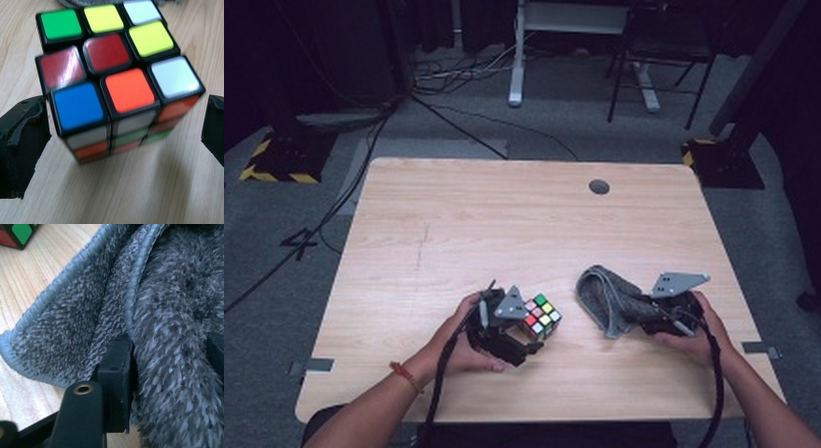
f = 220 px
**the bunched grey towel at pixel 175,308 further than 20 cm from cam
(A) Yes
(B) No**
B

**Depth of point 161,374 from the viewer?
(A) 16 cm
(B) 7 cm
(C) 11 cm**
B

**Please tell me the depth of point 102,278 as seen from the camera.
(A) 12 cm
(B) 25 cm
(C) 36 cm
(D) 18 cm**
A

